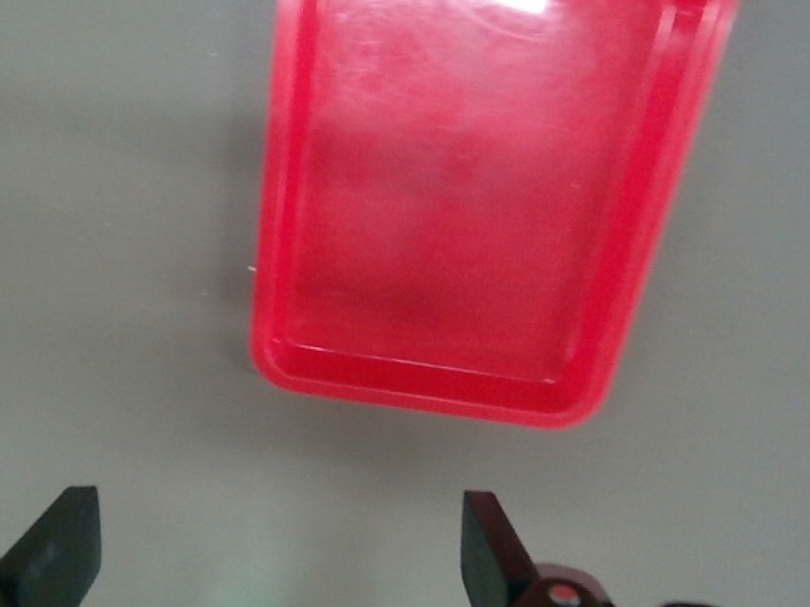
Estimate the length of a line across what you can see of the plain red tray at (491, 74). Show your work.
Real span ≈ 26.1 cm
Edge pixels: (268, 138), (673, 186)
Span in pixels = √((673 - 268)² + (186 - 138)²) = 408 px
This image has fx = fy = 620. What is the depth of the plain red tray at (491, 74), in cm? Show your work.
Distance = focal length × real span / span in pixels = 620 × 26.1 / 408 = 39.7 cm
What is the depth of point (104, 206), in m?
0.46
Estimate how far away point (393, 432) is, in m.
0.51
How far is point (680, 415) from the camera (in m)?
0.48
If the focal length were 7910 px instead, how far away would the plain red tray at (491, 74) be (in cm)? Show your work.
Distance = focal length × real span / span in pixels = 7910 × 26.1 / 408 = 506.0 cm
